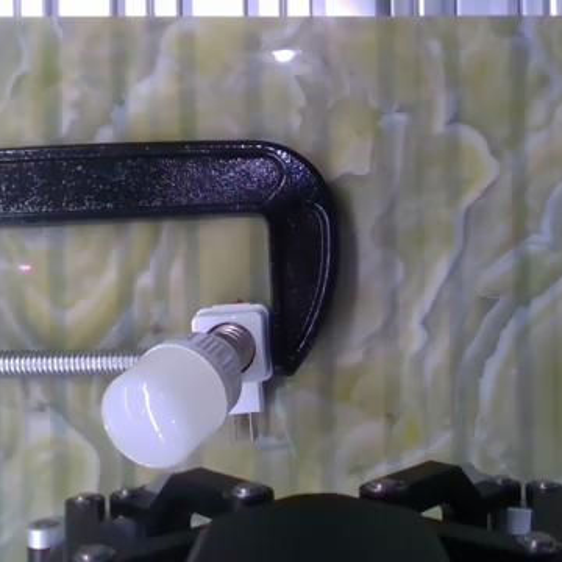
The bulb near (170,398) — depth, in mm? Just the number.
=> 309
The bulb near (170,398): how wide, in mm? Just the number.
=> 47
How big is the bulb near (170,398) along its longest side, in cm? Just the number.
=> 6.8
